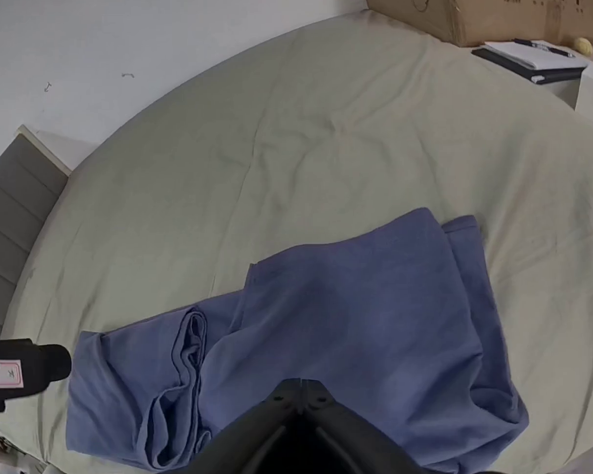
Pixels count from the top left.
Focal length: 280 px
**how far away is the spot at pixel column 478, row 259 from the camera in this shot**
Approx. 6.4 inches.

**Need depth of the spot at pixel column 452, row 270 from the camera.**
Approx. 6.5 inches.

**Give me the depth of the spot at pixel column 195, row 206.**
Approx. 14.2 inches.

